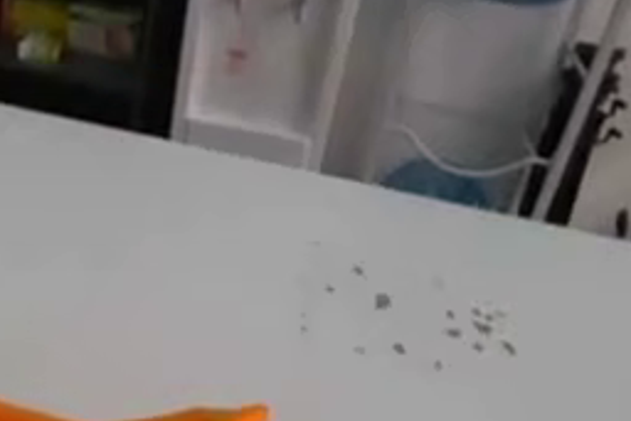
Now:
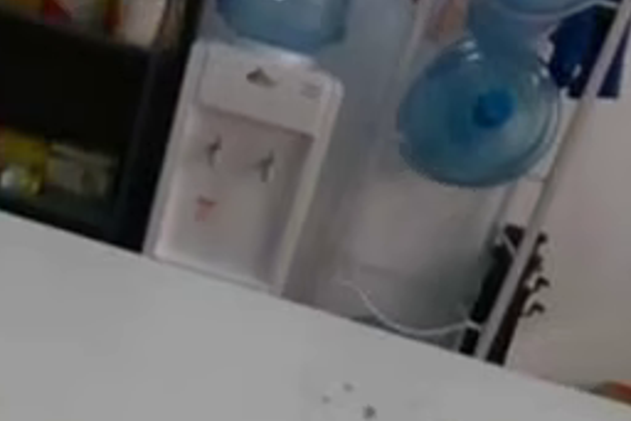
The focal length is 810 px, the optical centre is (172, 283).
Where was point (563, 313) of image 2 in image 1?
out of view
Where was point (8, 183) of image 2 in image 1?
[26, 53]
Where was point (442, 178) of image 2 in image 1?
out of view
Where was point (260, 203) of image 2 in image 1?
[295, 47]
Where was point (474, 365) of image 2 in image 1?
[519, 226]
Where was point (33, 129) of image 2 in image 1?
out of view
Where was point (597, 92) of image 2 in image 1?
out of view
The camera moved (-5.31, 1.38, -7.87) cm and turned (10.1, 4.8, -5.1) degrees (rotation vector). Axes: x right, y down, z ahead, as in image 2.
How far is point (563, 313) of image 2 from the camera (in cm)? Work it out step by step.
Same point in image 1: out of view, so can't triangulate
Estimated depth: about 194.8 cm
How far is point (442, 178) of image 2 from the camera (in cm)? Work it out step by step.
Same point in image 1: out of view, so can't triangulate
Estimated depth: about 152.5 cm
